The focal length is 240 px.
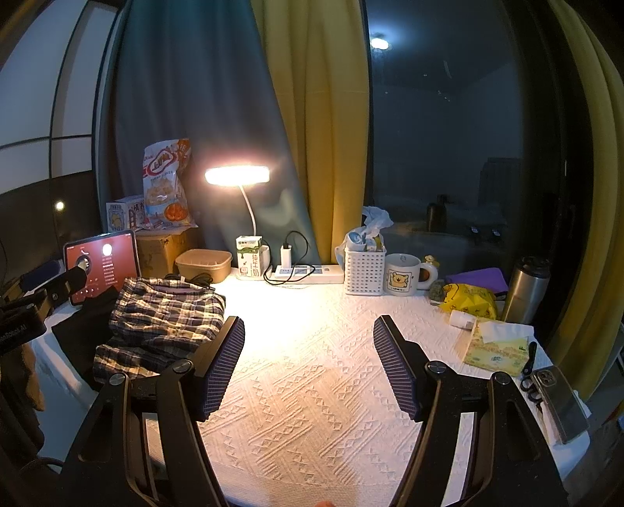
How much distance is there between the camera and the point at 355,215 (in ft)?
1.973

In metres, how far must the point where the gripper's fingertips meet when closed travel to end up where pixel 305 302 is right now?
0.435

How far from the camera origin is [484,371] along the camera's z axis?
0.291 metres

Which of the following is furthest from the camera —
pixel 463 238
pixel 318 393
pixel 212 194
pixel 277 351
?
pixel 463 238

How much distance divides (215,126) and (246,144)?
4.66 inches

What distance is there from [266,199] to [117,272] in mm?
462

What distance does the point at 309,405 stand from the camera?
0.294 meters

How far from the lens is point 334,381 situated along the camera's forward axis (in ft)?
1.106

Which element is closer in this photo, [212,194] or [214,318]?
[214,318]

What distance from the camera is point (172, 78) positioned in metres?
0.517

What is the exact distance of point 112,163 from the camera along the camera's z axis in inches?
22.76

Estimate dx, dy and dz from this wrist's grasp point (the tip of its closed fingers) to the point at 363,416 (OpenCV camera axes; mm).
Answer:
(75, 187, 143)

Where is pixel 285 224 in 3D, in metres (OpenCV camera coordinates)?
(-0.062, -0.081, 0.636)

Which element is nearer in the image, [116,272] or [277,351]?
[277,351]

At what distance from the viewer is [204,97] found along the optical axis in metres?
0.518

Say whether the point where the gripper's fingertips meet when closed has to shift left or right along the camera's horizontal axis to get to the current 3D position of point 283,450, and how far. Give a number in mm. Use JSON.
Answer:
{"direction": "left", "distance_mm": 33}

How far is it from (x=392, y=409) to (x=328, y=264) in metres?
0.474

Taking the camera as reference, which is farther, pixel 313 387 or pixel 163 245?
pixel 163 245

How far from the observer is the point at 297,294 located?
592 mm

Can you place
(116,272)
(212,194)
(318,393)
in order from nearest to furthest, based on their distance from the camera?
1. (318,393)
2. (116,272)
3. (212,194)

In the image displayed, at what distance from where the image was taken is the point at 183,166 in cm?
64.7

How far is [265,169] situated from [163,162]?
14.95 inches

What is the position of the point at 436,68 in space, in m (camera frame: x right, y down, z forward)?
(0.455, -0.667, 0.570)

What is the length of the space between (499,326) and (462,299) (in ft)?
0.406

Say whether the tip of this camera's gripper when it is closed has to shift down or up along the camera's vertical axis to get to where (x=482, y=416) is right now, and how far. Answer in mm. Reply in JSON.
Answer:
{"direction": "down", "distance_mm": 21}

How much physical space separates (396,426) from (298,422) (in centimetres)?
13.4

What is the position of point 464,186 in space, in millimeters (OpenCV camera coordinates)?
(571, -252, 723)
